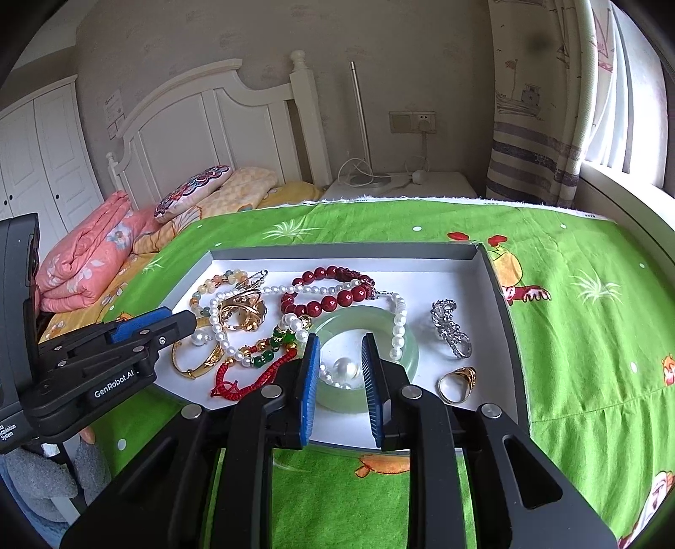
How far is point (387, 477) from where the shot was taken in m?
0.107

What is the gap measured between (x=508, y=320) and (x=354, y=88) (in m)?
0.901

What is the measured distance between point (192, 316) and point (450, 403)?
181 mm

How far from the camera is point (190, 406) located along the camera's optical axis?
0.213 ft

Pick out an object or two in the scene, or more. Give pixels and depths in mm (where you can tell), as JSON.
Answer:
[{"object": "pale green jade bangle", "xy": [405, 362]}, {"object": "gold ring", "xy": [457, 381]}, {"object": "silver ornament", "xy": [448, 327], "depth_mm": 161}, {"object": "red cord bracelet", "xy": [236, 380]}]

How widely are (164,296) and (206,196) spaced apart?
70.8cm

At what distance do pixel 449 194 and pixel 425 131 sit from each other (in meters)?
0.311

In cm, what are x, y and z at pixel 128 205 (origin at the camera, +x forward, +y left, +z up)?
(88.2, 98.6, 34.5)

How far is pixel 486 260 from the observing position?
0.185m

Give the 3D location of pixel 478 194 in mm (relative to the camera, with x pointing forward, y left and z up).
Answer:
(911, -567, 345)

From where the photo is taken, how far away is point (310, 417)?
75mm

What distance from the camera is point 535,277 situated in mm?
197

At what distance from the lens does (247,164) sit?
1.026 meters

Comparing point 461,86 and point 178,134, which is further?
point 178,134

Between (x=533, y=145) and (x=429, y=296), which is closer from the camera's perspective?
(x=429, y=296)

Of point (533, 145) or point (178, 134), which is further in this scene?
point (178, 134)

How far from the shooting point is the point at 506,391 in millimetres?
117

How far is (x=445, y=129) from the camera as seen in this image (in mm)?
799
